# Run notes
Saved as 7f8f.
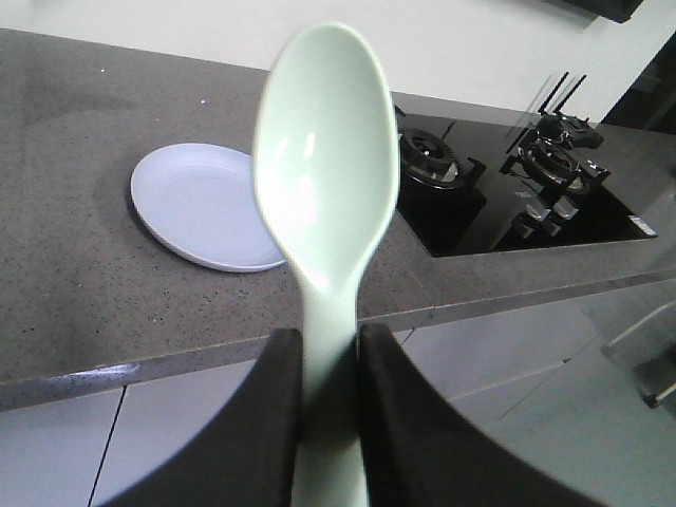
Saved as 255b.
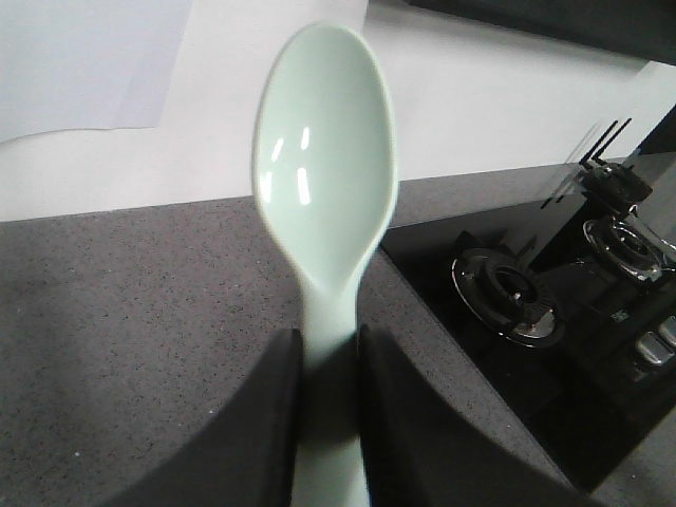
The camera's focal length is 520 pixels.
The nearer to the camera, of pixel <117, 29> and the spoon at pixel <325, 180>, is the spoon at pixel <325, 180>.
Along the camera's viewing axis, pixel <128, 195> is 23.1 inches out.
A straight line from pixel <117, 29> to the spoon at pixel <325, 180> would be 15.0 inches long.
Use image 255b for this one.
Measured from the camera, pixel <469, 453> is 2.8 inches away.
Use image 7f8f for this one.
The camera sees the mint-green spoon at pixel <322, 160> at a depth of 5.9 inches.
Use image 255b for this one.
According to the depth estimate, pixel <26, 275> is 19.2 inches from the camera.
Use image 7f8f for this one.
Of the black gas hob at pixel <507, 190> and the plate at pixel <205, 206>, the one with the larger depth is the black gas hob.
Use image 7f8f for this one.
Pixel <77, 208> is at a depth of 22.6 inches.
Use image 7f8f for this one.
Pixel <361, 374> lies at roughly 4.2 inches from the camera.
